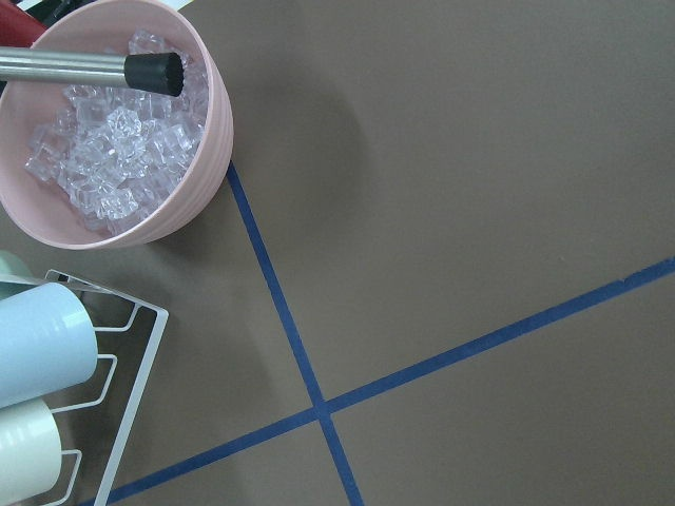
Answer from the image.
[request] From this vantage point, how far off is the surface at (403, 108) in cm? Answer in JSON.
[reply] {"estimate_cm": 39.1}
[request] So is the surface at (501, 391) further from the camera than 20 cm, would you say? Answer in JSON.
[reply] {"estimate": true}
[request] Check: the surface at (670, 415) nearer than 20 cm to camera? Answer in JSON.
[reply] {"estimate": false}
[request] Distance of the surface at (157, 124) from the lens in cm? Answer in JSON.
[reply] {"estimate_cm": 37.8}
